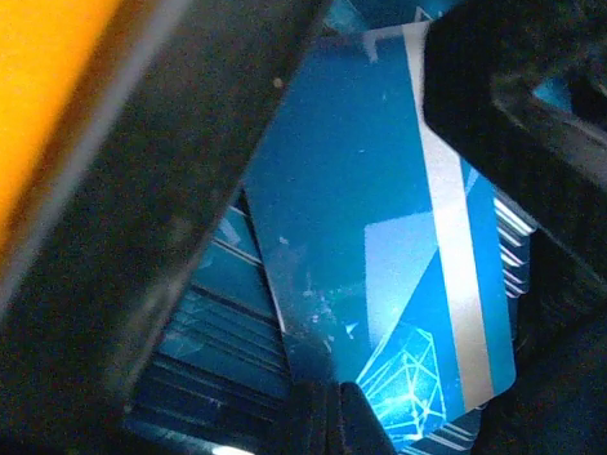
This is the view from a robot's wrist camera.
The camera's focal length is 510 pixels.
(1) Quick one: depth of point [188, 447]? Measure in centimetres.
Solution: 9.0 centimetres
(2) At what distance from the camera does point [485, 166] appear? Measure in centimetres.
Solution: 6.1 centimetres
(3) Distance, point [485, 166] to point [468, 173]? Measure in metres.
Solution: 0.045 metres
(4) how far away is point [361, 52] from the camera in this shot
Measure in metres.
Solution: 0.091 metres
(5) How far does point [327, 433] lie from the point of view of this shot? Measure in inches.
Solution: 3.1 inches
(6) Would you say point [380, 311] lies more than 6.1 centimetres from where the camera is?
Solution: yes
